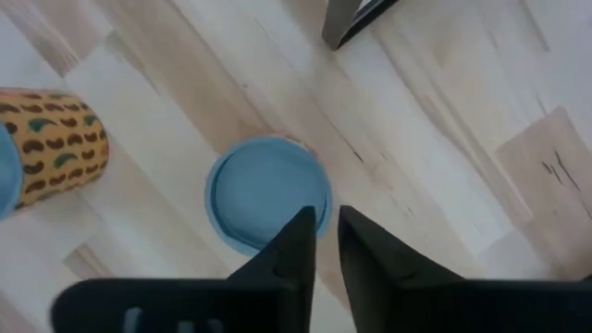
depth of point (342, 132) - 18.1 cm.
depth of point (566, 94) - 17.2 cm.
depth of point (103, 254) - 20.0 cm.
depth of point (496, 159) - 18.1 cm.
depth of point (110, 269) - 20.3 cm.
depth of point (394, 101) - 17.7 cm.
